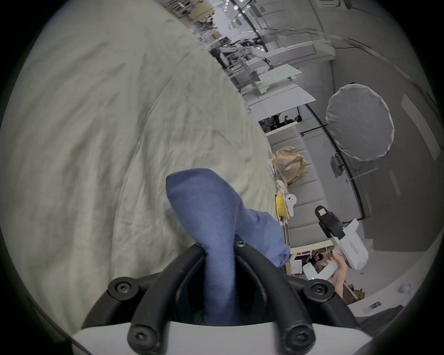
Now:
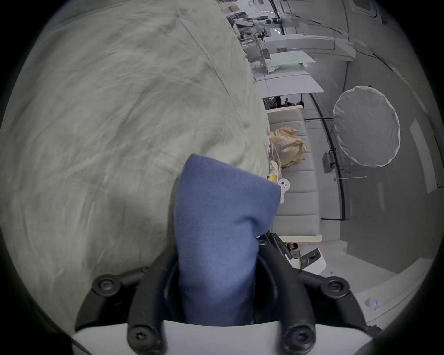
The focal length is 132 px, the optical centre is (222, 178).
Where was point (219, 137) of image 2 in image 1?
[229, 179]
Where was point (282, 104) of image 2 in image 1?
[281, 122]
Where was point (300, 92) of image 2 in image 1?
[296, 105]
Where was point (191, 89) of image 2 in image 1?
[209, 156]
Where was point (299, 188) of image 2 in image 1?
[307, 199]
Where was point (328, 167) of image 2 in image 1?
[337, 171]
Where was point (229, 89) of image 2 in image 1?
[229, 139]
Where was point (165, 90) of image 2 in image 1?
[199, 164]
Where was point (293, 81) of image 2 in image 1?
[285, 96]
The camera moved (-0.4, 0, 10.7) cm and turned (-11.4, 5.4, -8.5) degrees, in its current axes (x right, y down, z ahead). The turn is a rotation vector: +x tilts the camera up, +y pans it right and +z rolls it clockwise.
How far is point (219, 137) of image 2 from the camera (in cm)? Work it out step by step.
In image 1: (229, 179)
Lens distortion: small
Corrected for the turn = (229, 179) rotated by (11.4, -5.4, 8.5) degrees = (218, 153)
Parallax in y = 153 - 137 = 16 px
Pixels from centre = 153 - 178 = -25 px
Depth = (focal length · move down - pixels from centre · move ahead) / parallax = (132 · 0 - (-25) · 10.7) / 16 = (0 - (-267.5)) / 16 = 267.5 / 16 = 16.7 cm
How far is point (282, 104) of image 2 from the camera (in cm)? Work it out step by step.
In image 1: (281, 122)
Lens distortion: too large to triangulate
Depth ≈ 358.6 cm
